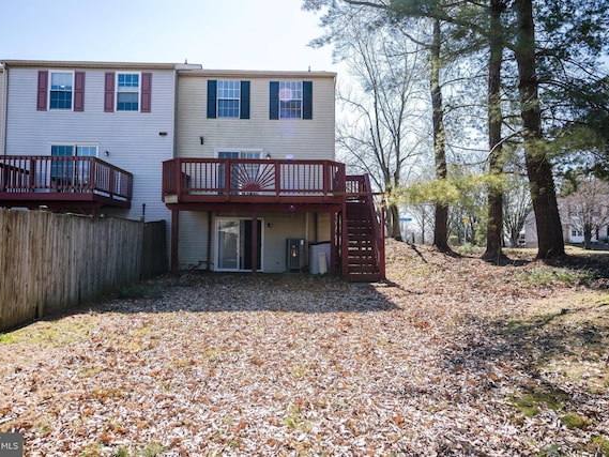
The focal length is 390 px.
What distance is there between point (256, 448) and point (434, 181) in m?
8.93

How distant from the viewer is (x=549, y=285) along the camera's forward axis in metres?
8.71

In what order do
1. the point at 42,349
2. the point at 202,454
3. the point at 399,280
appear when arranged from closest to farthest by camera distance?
the point at 202,454
the point at 42,349
the point at 399,280

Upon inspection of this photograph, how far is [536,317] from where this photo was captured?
626cm

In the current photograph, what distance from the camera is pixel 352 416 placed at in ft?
10.8

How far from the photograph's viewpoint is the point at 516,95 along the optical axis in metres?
8.76

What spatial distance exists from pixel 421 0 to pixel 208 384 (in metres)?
6.85

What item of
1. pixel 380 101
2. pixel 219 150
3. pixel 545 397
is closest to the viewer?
pixel 545 397

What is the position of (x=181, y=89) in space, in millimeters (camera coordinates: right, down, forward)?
(-4454, -5025, 13994)

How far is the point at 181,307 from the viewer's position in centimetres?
758

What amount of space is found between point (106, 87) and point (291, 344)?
12.6 m

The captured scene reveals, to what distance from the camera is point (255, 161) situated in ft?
36.5

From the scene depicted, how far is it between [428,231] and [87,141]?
39963mm

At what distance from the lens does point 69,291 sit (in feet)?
23.9

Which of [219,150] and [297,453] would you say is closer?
[297,453]

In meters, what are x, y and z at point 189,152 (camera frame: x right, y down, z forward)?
(-4.13, -2.74, 13.97)

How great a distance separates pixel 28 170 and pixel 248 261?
7.58 metres

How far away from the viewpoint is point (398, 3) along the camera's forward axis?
6.88 metres

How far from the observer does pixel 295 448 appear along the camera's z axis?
2827 millimetres

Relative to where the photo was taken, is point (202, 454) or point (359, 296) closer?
point (202, 454)

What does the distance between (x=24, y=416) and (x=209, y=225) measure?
1104cm

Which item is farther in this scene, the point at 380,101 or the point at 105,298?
the point at 380,101

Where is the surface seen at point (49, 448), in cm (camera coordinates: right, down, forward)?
(-180, 156, 271)
